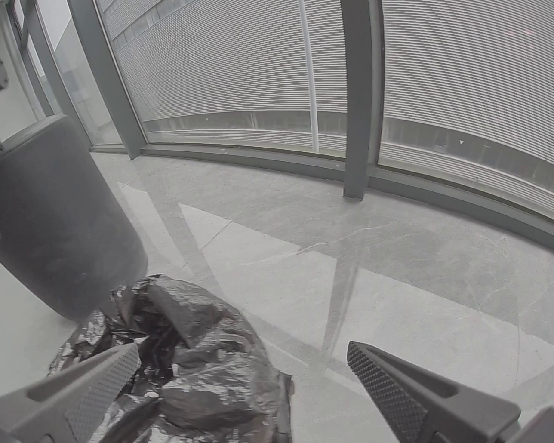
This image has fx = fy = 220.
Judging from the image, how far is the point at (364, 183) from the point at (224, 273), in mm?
Straight line: 470mm.

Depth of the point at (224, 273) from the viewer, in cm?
Maybe 51.3cm.

